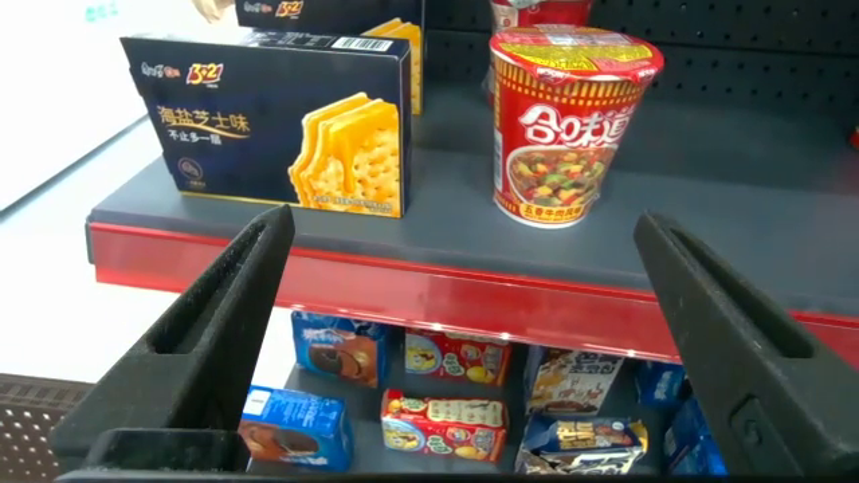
For this photo, is the cracker box at (431, 424) or the chips can at (577, 71) closer to the camera?
The chips can, I think.

How long is the cracker box at (431, 424) at its longest point?
My estimate is 173 mm.

Estimate how far the cracker box at (431, 424) lies from the chips can at (577, 71) in the physical scene.
Looks like 511 mm.

